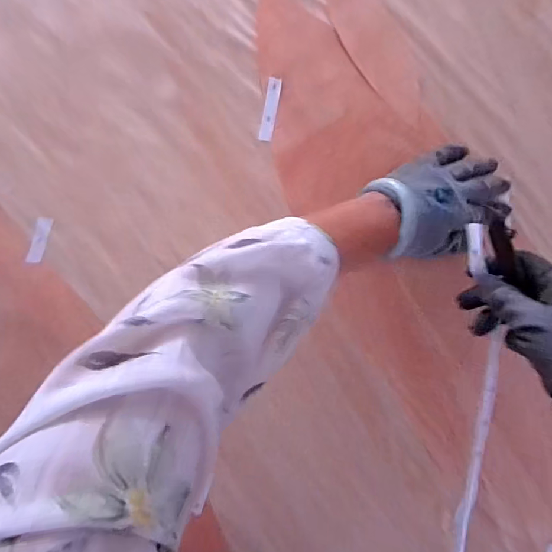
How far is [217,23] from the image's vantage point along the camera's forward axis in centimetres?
42.4

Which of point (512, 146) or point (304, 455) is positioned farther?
point (512, 146)

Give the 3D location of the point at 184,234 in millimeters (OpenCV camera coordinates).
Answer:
(-91, -42, 420)

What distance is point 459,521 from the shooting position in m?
0.416

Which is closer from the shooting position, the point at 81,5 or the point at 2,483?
the point at 2,483

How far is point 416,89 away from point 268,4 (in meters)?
0.177

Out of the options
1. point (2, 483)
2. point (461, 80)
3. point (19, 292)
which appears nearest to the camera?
point (2, 483)

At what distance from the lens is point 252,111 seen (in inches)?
16.82

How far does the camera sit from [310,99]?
0.428 meters

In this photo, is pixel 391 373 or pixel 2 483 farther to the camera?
pixel 391 373

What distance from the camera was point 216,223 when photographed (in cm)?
42.5

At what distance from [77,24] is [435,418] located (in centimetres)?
53.2

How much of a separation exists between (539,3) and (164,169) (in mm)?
449

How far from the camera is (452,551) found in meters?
0.420

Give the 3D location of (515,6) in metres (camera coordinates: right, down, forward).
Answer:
(0.263, -0.296, 0.461)

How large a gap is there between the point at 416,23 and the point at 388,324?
0.319 metres

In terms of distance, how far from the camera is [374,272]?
16.28 inches

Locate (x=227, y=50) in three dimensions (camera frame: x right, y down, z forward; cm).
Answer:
(-4.9, -22.7, 42.4)

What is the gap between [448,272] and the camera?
419 mm

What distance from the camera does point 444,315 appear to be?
1.392ft

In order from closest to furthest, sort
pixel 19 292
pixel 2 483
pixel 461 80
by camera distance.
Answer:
pixel 2 483
pixel 19 292
pixel 461 80

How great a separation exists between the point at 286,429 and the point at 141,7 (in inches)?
17.39

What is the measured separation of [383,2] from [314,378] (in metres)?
0.397
